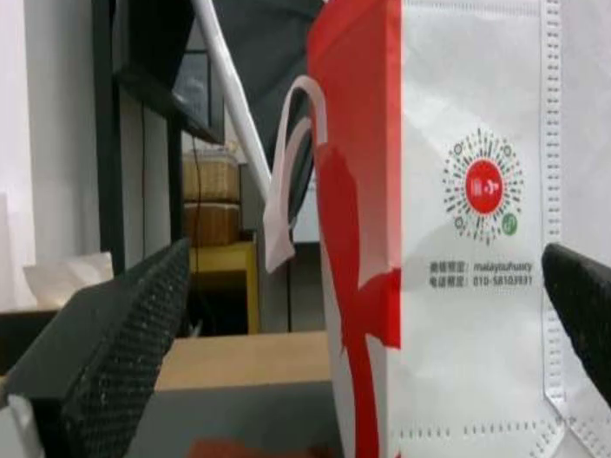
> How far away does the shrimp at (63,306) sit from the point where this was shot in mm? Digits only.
No shrimp in view.
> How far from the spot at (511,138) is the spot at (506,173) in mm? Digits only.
15
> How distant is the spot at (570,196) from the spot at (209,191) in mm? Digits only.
2292
